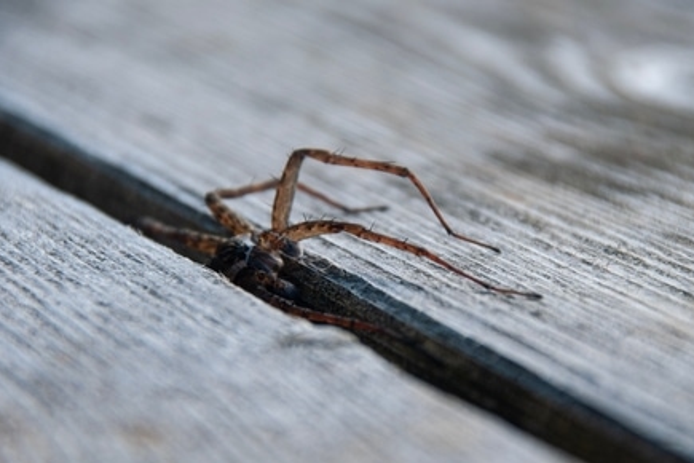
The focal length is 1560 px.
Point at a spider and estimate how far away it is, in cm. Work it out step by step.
Position in the image: (284, 238)
Endpoints: (144, 232), (498, 251)
Size in the image = sqrt((498 - 144)**2 + (251 - 232)**2) = 355 px
True size ~ 3.9 cm
Depth = focal length * true size / size in the image = 1560 * 3.9 / 355 = 17.1 cm
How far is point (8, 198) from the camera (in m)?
0.170
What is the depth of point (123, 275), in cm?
15.1
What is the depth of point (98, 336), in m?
0.139
